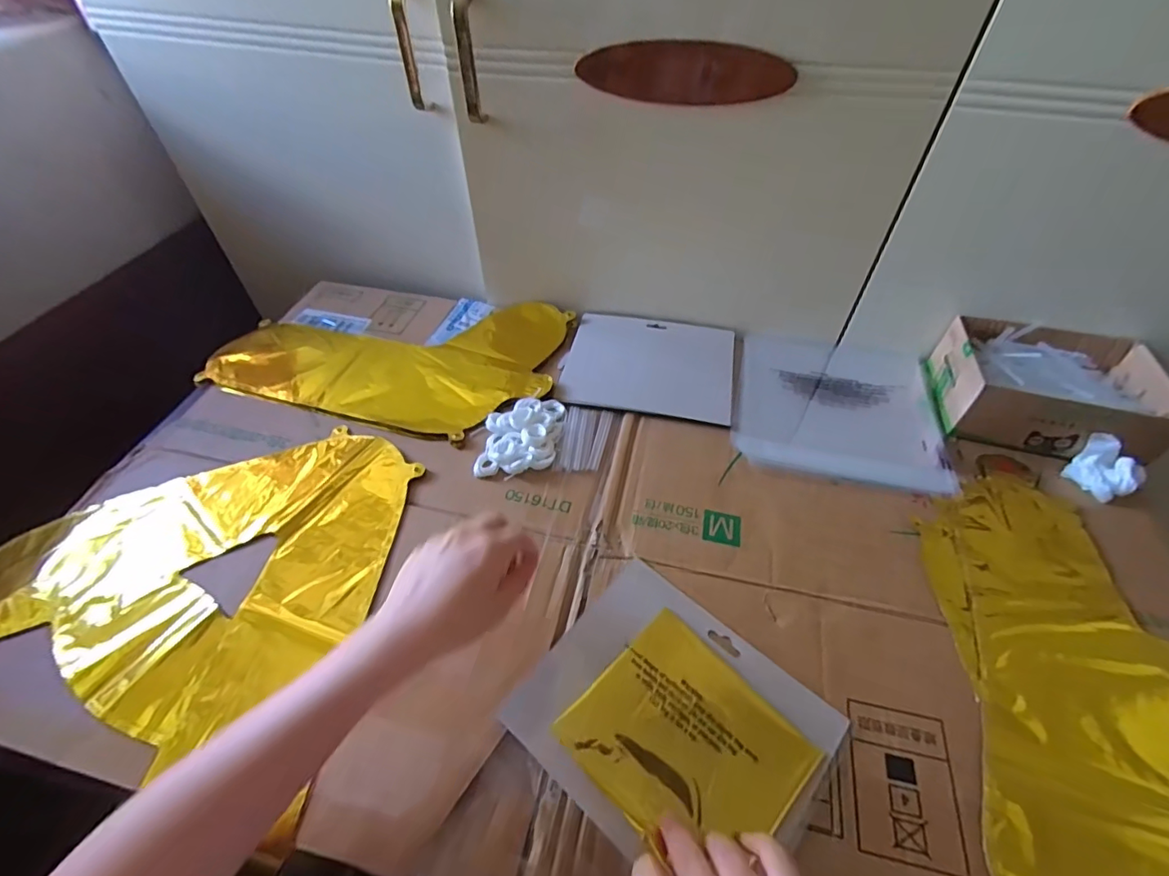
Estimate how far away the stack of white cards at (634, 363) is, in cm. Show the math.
Edge pixels: (564, 356), (734, 382)
Actual size ≈ 20.0 cm
Size in pixels = √((734 − 564)² + (382 − 356)²) = 172 px
Focal length ≈ 520 px
Distance = focal length × actual size ÷ size in pixels = 520 × 20.0 ÷ 172 = 60.5 cm
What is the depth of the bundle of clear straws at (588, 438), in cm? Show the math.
Edge pixels: (592, 409), (577, 472)
Actual size ≈ 6.7 cm
Size in pixels = √((592 − 577)² + (472 − 409)²) = 65 px
Distance = focal length × actual size ÷ size in pixels = 520 × 6.7 ÷ 65 = 53.6 cm
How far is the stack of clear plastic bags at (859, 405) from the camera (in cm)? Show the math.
Edge pixels: (731, 437), (955, 475)
Actual size ≈ 25.5 cm
Size in pixels = √((955 − 731)² + (475 − 437)²) = 227 px
Distance = focal length × actual size ÷ size in pixels = 520 × 25.5 ÷ 227 = 58.4 cm
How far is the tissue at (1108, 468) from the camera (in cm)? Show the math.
Edge pixels: (1084, 444), (1138, 489)
Actual size ≈ 6.7 cm
Size in pixels = √((1138 − 1084)² + (489 − 444)²) = 70 px
Distance = focal length × actual size ÷ size in pixels = 520 × 6.7 ÷ 70 = 49.8 cm
